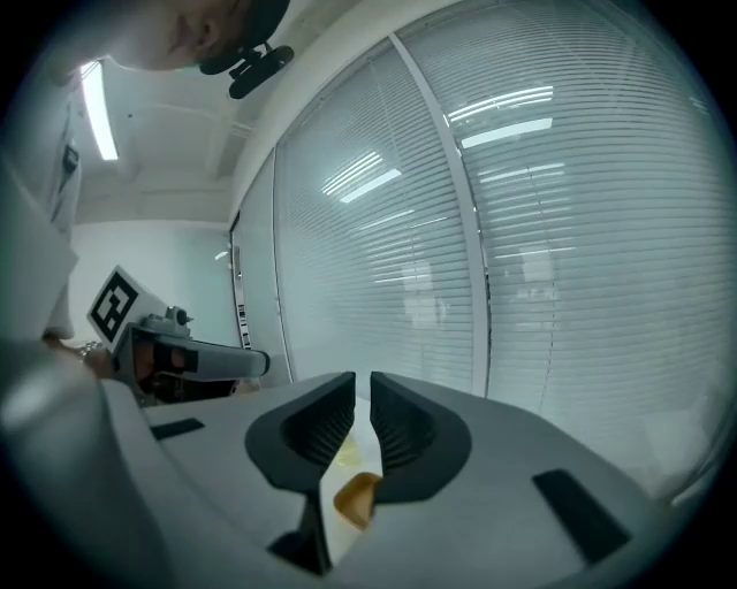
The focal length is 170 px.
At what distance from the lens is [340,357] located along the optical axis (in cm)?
72.6

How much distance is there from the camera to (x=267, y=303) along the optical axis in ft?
3.845

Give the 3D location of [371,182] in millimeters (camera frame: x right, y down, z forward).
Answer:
(7, -378, 546)

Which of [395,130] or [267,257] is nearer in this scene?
[395,130]

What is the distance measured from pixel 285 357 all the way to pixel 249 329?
949 millimetres

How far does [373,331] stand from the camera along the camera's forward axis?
0.604m

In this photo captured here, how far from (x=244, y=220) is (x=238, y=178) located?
0.907m

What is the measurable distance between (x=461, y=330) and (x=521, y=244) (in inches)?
10.00

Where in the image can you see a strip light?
[97, 108]

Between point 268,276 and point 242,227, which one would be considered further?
point 242,227

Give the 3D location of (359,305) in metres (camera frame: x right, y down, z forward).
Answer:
(-0.035, 0.053, 0.634)

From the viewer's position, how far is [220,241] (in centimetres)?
219.4

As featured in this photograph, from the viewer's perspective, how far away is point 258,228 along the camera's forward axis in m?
1.242

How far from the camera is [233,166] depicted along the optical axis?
6.783ft

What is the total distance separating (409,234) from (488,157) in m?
0.297

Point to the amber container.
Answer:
(352,497)

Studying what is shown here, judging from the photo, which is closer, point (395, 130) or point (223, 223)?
point (395, 130)

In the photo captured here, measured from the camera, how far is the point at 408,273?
1.642 feet

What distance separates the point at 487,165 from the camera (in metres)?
0.321
